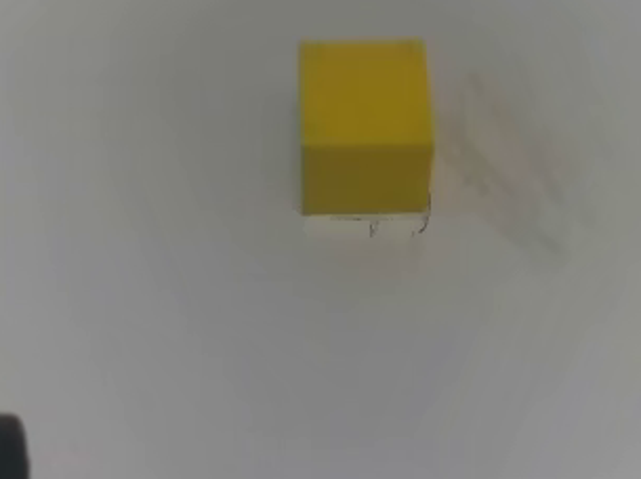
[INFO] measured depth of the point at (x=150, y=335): 37.6 cm
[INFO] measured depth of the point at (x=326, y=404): 36.5 cm
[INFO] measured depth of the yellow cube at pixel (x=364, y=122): 36.5 cm
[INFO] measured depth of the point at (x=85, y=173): 40.5 cm
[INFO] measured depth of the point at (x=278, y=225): 39.6 cm
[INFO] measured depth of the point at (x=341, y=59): 37.6 cm
